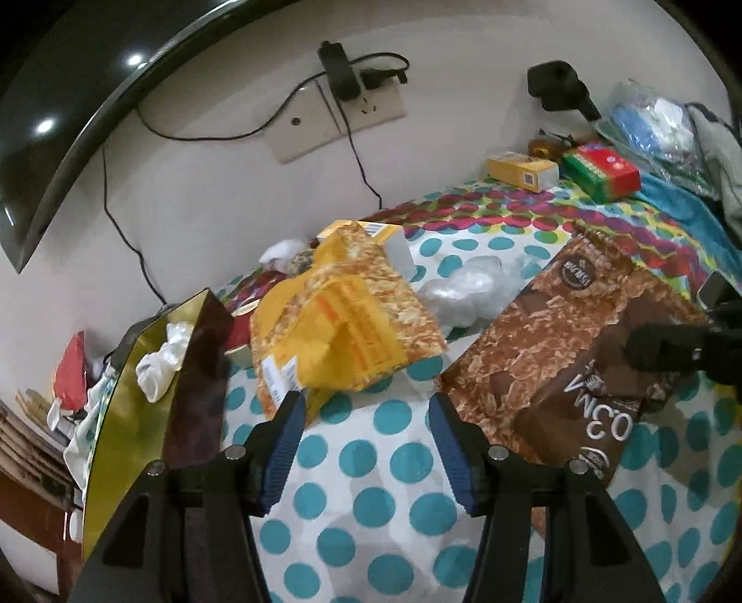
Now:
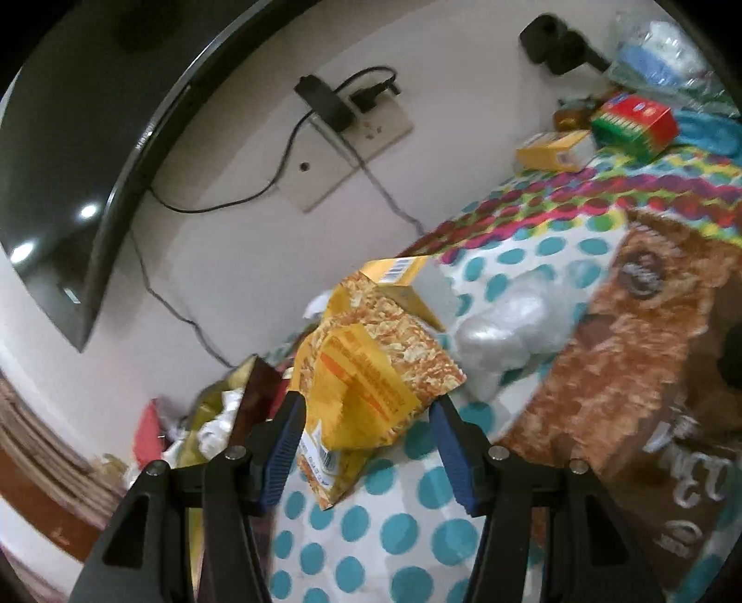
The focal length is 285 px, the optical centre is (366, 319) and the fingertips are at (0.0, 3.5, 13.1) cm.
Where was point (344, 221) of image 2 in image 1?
[315, 180]
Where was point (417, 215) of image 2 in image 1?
[380, 190]
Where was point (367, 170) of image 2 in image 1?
[352, 140]
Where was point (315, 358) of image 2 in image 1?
[307, 298]
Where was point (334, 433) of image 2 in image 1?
[312, 371]
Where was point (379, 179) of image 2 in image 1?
[358, 150]
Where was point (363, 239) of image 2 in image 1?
[328, 199]
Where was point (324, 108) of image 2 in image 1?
[337, 75]
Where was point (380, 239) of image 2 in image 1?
[343, 203]
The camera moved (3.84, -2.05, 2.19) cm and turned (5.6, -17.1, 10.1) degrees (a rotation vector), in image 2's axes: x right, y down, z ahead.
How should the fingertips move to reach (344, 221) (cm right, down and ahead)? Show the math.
Match in image 1: (315, 180)
Lens distortion: too large to triangulate
Depth by eye: about 33.8 cm
Right of the camera: about -2.7 cm
Down from the camera: about -12.1 cm
From the fingertips = (right, down, depth) - fingertips = (-2.7, -12.1, 33.8) - (0.0, 3.5, 13.1) = (-2.7, -15.6, 20.7) cm
Is that point where the fingertips would close? no
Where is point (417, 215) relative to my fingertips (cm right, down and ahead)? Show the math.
Match in image 1: (380, 190)
Lens distortion: too large to triangulate
Depth by eye: about 33.3 cm
Right of the camera: about 6.3 cm
Down from the camera: about -12.9 cm
From the fingertips = (right, down, depth) - fingertips = (6.3, -12.9, 33.3) - (0.0, 3.5, 13.1) = (6.3, -16.4, 20.2) cm
Is that point where the fingertips would close? no
